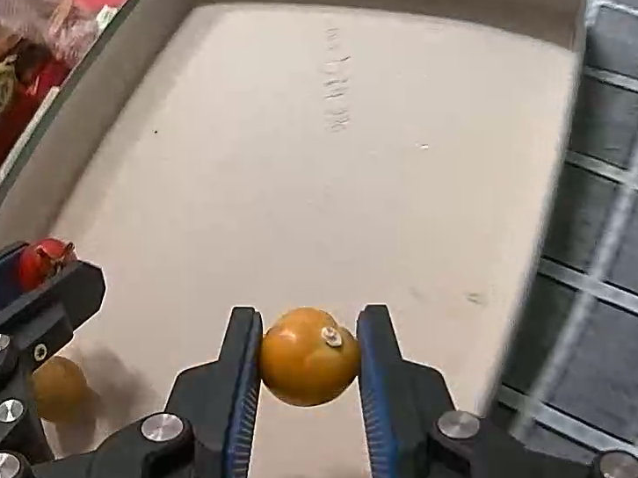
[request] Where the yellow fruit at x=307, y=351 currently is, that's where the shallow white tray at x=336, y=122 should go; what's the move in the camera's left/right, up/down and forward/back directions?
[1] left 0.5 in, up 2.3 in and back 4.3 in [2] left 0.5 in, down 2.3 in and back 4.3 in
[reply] 2
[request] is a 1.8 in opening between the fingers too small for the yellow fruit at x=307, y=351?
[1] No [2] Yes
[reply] 1
